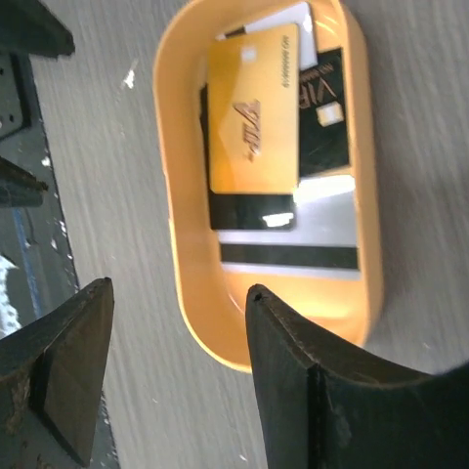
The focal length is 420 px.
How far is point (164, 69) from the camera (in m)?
0.225
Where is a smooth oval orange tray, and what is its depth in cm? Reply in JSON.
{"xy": [339, 303], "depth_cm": 22.8}
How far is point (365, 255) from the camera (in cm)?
19.4
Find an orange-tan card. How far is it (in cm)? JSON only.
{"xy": [253, 59], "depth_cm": 22.7}
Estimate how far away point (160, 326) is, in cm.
31.1
